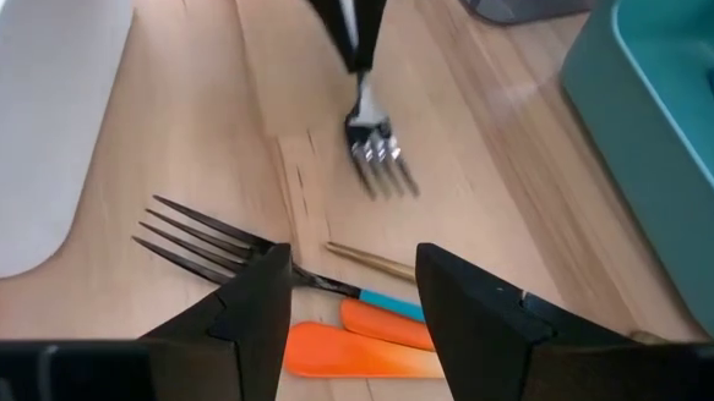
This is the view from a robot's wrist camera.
Question: If the dark fork seen at (250,246) tows the orange handle seen at (372,322) behind it, which way is the pair heading in the image, left or right?
Answer: left

Question: With x increasing toward the image's left edge, which of the dark fork seen at (250,246) or the orange handle seen at (372,322) has the smaller x?
Answer: the orange handle

